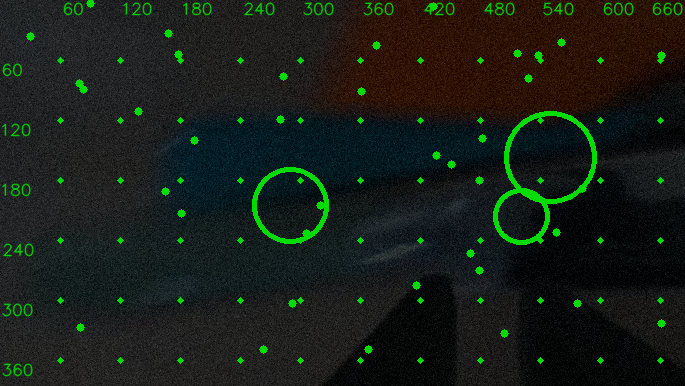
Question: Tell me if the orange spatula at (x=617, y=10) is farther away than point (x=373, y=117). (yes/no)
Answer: no

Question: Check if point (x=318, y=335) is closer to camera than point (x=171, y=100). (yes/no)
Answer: yes

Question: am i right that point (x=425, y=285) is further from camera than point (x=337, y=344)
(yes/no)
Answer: no

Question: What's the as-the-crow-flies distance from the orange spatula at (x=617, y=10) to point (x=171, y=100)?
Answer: Around 106 millimetres.

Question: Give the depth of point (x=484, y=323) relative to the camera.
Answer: Estimated at 125 millimetres.

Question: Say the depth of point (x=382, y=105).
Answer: Looks like 141 millimetres.

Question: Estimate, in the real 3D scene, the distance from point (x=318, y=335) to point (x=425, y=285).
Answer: They're about 49 millimetres apart.

